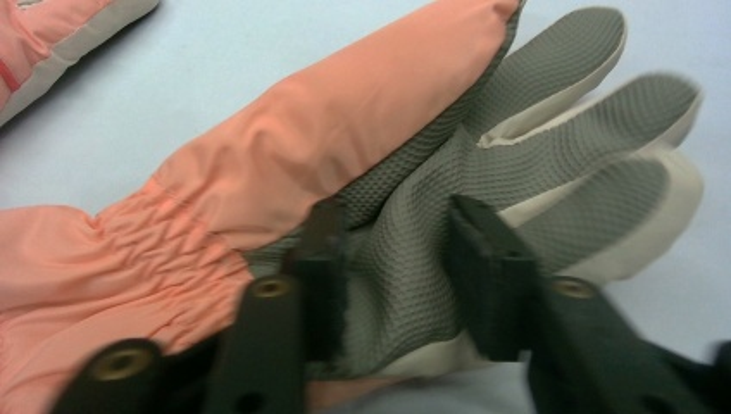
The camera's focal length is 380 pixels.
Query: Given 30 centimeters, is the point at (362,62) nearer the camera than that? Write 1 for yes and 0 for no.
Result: 1
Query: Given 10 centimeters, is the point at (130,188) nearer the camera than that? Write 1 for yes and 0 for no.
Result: 0
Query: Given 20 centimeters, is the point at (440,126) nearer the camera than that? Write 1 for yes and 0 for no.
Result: 1
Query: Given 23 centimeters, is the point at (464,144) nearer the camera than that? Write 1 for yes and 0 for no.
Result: 1
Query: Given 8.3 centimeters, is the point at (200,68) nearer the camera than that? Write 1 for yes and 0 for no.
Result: 0
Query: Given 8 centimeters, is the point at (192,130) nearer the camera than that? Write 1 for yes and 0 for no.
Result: 0
